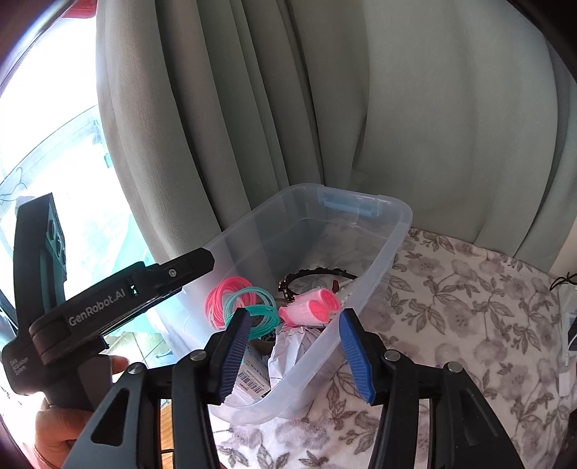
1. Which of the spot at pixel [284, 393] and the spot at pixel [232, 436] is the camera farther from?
The spot at pixel [232, 436]
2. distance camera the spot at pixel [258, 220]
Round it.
About 33 cm
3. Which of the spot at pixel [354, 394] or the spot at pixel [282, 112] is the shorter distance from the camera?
The spot at pixel [354, 394]
